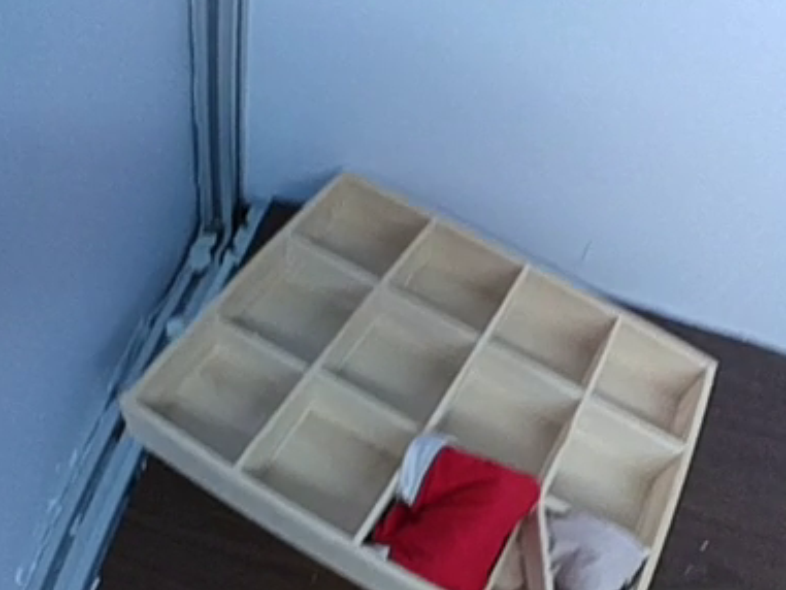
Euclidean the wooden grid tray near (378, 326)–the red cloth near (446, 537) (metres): 0.17
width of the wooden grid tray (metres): 0.34
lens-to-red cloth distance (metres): 0.38
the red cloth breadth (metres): 0.06
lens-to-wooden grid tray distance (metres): 0.49
